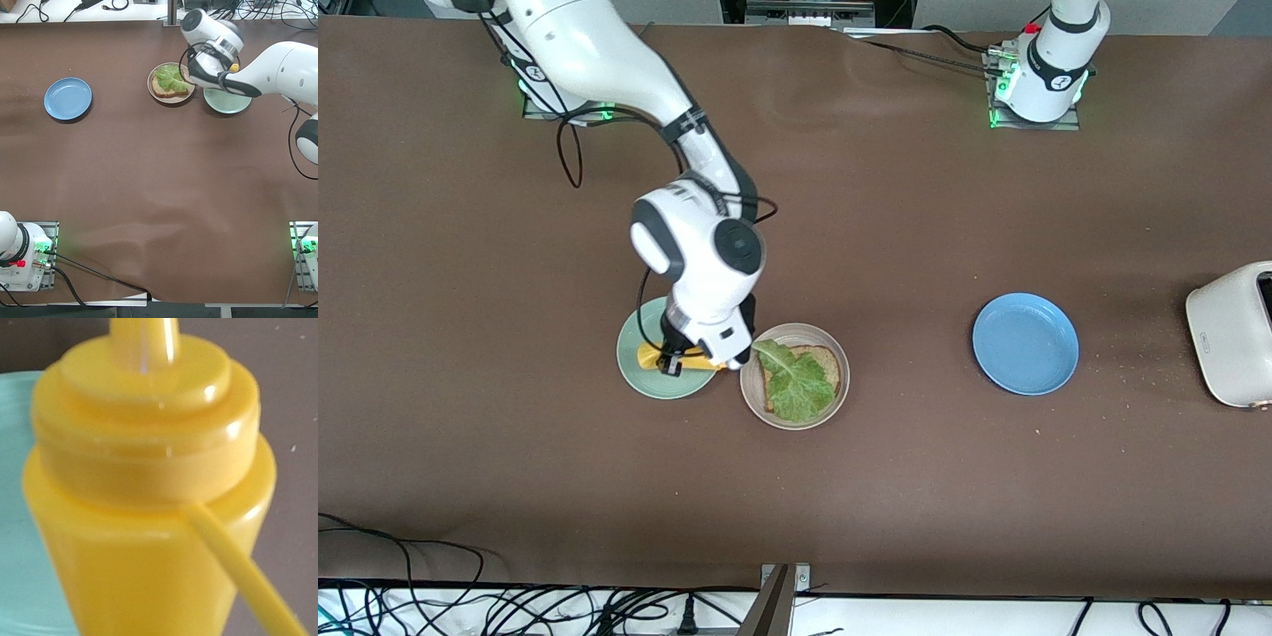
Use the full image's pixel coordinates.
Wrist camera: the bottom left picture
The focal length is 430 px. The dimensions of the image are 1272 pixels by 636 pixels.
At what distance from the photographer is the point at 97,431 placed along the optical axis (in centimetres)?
8.8

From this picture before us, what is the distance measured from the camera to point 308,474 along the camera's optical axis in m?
0.26

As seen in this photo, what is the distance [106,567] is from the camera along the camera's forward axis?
0.295ft

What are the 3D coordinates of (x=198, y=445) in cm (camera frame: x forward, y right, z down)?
(9.2, 0.9, -0.7)

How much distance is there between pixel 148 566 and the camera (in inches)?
3.50

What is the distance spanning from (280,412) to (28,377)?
0.434ft

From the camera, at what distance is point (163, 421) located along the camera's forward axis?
0.09 m

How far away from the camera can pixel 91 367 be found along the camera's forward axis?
0.10 metres

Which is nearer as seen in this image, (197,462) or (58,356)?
(197,462)

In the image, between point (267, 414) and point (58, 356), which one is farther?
point (267, 414)

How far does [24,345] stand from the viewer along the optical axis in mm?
200

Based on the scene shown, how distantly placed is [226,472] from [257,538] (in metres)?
0.20

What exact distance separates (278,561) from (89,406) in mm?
236

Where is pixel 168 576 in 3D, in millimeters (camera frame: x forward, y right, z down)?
(90, 2, 21)

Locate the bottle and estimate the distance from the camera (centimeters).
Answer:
(150, 531), 8.8 centimeters

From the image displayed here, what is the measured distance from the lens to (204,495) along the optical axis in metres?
0.09

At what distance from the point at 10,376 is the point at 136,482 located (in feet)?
0.38
